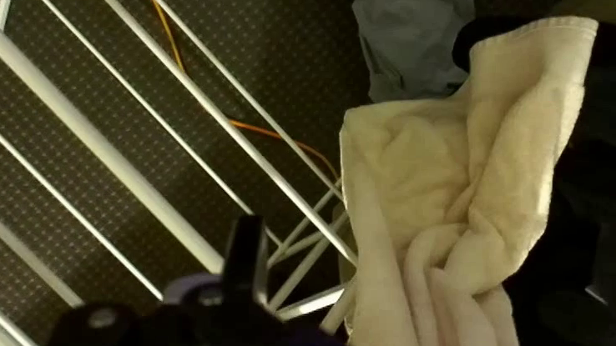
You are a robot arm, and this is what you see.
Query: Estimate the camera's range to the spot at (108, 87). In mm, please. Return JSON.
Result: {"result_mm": 1292}
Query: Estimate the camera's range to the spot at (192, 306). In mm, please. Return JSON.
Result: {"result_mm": 113}
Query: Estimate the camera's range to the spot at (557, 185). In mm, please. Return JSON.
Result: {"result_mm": 789}
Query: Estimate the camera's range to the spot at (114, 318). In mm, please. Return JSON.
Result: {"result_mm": 107}
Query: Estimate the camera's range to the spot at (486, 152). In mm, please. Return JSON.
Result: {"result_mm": 766}
